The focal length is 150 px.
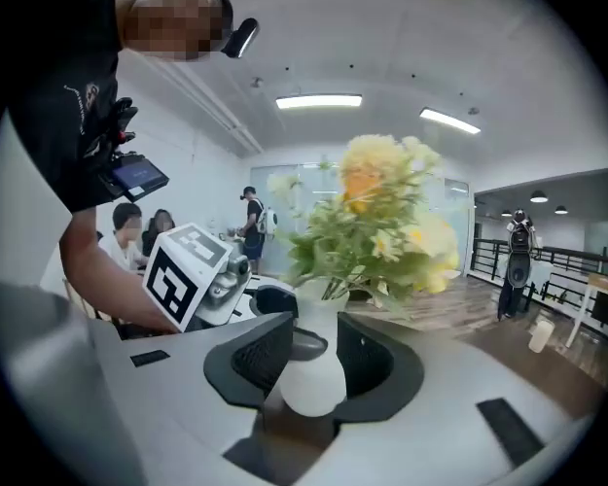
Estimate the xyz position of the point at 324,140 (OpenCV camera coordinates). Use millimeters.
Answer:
(392, -2073, 2633)

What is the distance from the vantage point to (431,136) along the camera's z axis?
211.5 cm

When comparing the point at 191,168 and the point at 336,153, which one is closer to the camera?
the point at 191,168

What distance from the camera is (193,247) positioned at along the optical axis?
0.432 feet

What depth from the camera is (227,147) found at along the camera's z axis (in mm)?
2491

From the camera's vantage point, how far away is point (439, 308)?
1495 millimetres

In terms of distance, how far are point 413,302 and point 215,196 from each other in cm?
372.5

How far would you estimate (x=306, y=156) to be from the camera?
275.3 cm

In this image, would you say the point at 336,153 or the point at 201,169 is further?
the point at 336,153

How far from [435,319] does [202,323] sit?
222.8 centimetres

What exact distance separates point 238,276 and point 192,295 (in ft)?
0.233

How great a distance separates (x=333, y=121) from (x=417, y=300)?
357.2 cm

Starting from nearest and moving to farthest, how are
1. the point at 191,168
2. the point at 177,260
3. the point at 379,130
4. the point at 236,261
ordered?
1. the point at 177,260
2. the point at 236,261
3. the point at 191,168
4. the point at 379,130

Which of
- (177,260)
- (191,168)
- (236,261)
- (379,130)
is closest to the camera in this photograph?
(177,260)

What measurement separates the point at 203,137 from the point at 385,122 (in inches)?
135.61

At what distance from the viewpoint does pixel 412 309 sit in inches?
62.97

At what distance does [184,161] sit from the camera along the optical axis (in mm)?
1822

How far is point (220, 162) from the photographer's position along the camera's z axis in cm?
243.5

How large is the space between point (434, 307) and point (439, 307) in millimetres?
84

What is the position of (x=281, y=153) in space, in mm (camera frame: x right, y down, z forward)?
(-478, -1866, 2806)

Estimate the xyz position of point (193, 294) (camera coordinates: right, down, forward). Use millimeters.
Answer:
(-89, 40, 101)

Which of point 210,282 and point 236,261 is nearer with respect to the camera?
point 210,282

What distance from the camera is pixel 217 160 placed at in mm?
2373
